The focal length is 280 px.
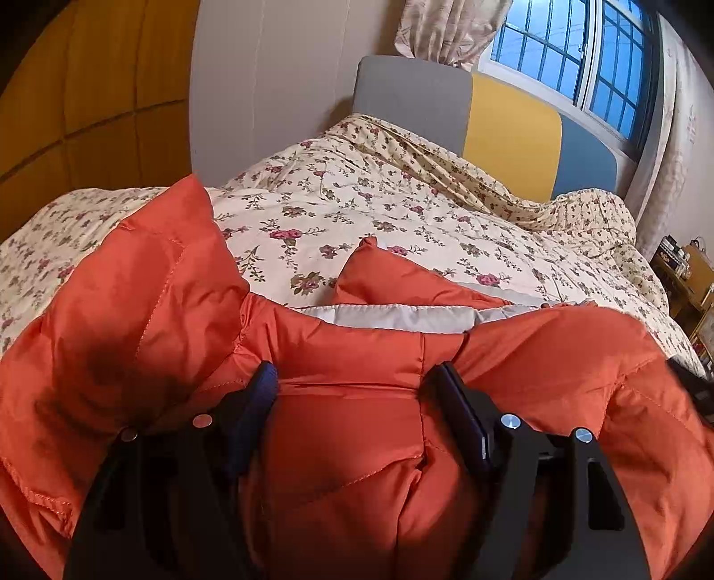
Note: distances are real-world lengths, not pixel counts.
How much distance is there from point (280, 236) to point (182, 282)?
15.9 cm

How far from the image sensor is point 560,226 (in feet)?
2.61

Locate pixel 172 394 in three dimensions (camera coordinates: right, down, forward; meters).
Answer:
(-0.070, 0.037, 0.083)

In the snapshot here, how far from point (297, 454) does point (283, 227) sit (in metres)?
0.22

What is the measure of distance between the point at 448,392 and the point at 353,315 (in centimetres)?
5.2

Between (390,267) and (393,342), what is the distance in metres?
0.05

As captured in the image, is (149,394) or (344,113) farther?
(344,113)

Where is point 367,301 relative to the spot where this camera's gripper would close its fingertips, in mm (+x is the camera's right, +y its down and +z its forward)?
(6, -33, 3)

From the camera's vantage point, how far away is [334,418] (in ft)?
0.29

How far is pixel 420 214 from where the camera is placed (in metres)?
0.48

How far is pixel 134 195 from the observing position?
290 millimetres

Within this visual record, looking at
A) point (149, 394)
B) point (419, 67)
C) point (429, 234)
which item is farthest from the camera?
point (419, 67)

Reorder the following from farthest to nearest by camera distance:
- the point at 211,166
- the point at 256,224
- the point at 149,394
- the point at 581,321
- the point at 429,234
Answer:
the point at 211,166 → the point at 429,234 → the point at 256,224 → the point at 581,321 → the point at 149,394

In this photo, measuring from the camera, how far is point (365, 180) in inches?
20.70

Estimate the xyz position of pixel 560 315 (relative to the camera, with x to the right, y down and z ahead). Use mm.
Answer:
(95, 9, 103)

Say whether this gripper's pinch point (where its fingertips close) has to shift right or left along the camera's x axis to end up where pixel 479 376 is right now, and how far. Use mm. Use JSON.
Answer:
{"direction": "right", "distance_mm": 51}

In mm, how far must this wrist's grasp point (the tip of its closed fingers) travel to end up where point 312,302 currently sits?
68

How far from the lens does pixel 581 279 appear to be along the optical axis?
30.2 cm

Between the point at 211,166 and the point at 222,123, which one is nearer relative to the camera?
the point at 222,123

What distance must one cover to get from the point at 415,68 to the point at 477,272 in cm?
82.7

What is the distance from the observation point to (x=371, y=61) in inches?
25.94

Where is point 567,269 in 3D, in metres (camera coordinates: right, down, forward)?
(0.313, -0.041, 0.319)

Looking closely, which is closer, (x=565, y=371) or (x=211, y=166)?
(x=565, y=371)

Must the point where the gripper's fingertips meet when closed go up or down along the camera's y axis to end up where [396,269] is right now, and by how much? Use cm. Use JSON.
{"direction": "up", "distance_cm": 4.9}

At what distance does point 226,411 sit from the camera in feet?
0.23

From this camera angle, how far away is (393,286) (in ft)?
0.44

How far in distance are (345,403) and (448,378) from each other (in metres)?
0.04
